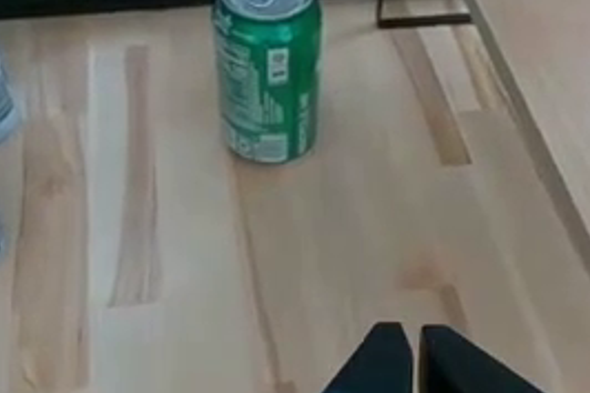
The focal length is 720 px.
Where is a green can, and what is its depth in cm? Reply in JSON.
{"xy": [267, 7], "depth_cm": 40.8}
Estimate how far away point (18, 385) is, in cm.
38.9
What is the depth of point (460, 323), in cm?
43.5
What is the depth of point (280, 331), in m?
0.42
